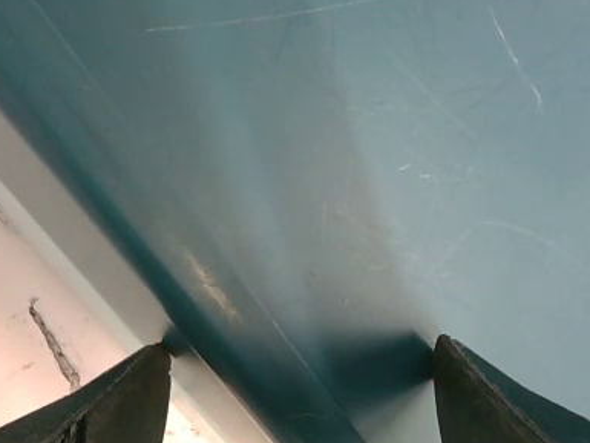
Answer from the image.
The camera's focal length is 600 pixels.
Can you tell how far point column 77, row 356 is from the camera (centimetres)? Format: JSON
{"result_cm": 25.6}
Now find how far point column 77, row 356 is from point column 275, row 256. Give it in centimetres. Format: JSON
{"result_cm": 16.6}
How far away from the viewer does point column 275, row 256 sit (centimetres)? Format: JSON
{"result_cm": 12.6}
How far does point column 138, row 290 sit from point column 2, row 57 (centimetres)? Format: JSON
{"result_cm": 4.8}
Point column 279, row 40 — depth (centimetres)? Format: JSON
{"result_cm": 12.8}
